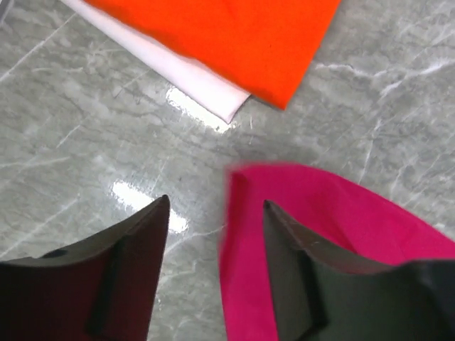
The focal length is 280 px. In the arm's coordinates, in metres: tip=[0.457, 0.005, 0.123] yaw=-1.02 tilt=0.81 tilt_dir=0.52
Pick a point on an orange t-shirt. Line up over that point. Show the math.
Orange t-shirt: pixel (234, 35)
Going straight down, the gripper lands at: (217, 183)
Error right in the image ~ 0.012 m
Error up in the image ~ 0.111 m
Image right, in the arm's axes = (cos(yaw), sin(yaw)) = (cos(-1.02), sin(-1.02)) = (0.523, -0.852)
Image up, in the arm's axes = (-sin(yaw), cos(yaw)) = (0.852, 0.523)
Move = error right * image right + error up * image up = 0.012 * (0.523, -0.852) + 0.111 * (0.852, 0.523) = (0.101, 0.048) m
Goal = tip + move = (0.457, 0.005) + (0.101, 0.048) = (0.558, 0.053) m
Length of the move = sqrt(0.101**2 + 0.048**2) = 0.112 m
Lined up before moving (within 0.02 m)? 0.112 >= 0.02, so no
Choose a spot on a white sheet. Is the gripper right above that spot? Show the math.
White sheet: pixel (192, 78)
Going straight down, the gripper lands at: (217, 183)
Error right in the image ~ -0.021 m
Error up in the image ~ 0.089 m
Image right, in the arm's axes = (cos(yaw), sin(yaw)) = (cos(-1.02), sin(-1.02)) = (0.523, -0.852)
Image up, in the arm's axes = (-sin(yaw), cos(yaw)) = (0.852, 0.523)
Move = error right * image right + error up * image up = -0.021 * (0.523, -0.852) + 0.089 * (0.852, 0.523) = (0.065, 0.064) m
Goal = tip + move = (0.457, 0.005) + (0.065, 0.064) = (0.522, 0.069) m
Length of the move = sqrt(0.065**2 + 0.064**2) = 0.091 m
Lined up (within 0.02 m)? 0.091 >= 0.02, so no
